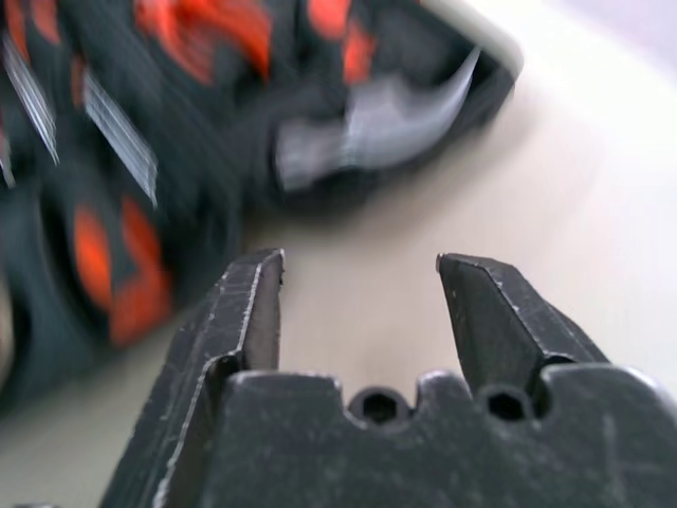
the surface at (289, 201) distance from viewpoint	0.179 metres
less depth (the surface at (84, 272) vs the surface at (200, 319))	the surface at (200, 319)
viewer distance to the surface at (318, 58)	0.212 metres
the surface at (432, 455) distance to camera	0.049 metres
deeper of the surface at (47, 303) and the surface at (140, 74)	the surface at (140, 74)
